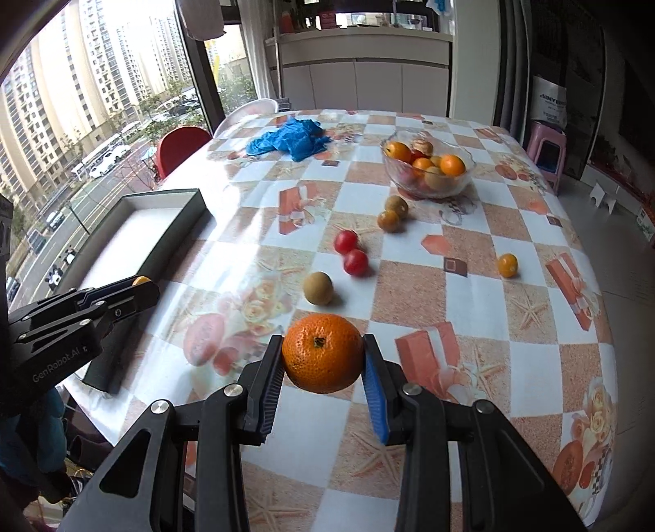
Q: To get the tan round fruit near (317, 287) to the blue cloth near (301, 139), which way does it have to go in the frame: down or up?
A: up
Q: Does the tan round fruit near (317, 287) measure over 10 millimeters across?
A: yep
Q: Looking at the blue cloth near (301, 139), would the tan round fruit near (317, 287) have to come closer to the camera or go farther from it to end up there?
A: farther
